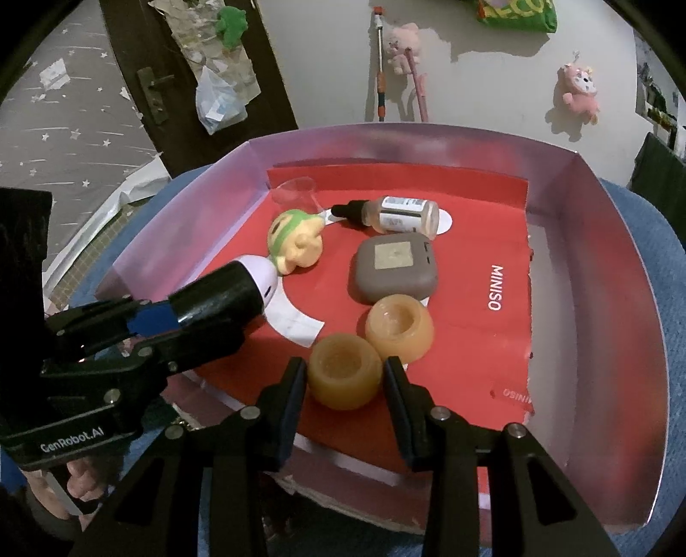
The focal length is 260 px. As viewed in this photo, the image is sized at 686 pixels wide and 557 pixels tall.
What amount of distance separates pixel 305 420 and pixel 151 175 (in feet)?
3.053

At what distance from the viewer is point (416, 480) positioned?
3.62 inches

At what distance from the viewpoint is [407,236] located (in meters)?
0.160

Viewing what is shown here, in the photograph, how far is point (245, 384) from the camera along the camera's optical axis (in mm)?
140

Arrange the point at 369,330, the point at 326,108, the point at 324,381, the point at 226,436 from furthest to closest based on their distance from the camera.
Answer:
1. the point at 326,108
2. the point at 369,330
3. the point at 324,381
4. the point at 226,436

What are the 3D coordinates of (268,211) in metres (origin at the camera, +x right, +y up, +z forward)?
(-0.077, 0.088, 0.251)

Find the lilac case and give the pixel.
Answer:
[264, 274]

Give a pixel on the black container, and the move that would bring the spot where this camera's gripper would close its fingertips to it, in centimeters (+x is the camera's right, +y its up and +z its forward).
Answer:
(219, 296), offset (-6.2, 3.7, -1.1)

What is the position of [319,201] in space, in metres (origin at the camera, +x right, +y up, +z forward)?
(-0.023, 0.091, 0.237)

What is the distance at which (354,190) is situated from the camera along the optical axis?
23.2 cm

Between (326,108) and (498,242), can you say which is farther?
(326,108)

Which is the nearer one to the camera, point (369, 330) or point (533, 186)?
point (369, 330)

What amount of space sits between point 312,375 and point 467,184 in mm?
184

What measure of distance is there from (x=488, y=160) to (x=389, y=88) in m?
1.124

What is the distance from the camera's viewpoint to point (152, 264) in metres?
0.181

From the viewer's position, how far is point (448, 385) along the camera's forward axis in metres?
0.115

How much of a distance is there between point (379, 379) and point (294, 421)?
43 millimetres

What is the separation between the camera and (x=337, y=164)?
0.223 meters

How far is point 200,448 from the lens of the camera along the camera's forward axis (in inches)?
2.40
